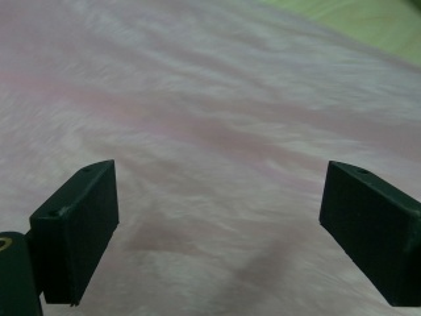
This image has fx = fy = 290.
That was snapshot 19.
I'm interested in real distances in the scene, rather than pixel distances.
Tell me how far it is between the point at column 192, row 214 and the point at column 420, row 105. ~5.6 inches
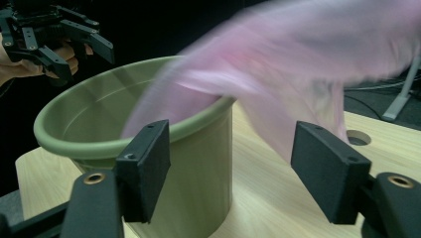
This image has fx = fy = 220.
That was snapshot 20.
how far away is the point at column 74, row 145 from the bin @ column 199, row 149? ~4.0 inches
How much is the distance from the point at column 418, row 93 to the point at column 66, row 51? ~91.9 inches
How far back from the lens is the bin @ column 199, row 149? ~7.9 inches
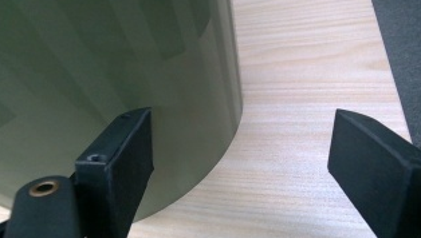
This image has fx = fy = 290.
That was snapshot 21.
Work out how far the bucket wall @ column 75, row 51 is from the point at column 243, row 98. ~5.0 inches
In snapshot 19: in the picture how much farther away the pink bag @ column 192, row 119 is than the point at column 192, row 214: ~0.9 inches
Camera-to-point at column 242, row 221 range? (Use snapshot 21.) ~5.4 inches
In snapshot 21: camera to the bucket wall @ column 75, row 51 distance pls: ~3.1 inches
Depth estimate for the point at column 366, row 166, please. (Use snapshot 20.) ~2.6 inches
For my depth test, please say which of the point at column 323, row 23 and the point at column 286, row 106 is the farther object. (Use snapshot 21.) the point at column 323, row 23
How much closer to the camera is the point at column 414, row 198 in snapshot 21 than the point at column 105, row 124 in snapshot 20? 9.4 inches
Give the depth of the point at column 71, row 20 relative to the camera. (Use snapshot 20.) ~11.6 inches
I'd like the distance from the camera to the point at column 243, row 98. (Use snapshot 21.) ~7.5 inches
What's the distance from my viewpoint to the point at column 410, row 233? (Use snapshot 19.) ~2.6 inches
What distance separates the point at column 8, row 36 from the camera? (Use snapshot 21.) ~2.7 inches
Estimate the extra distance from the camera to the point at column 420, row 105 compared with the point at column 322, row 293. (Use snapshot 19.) ~1.8 inches
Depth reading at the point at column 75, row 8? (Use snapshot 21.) ~2.9 inches
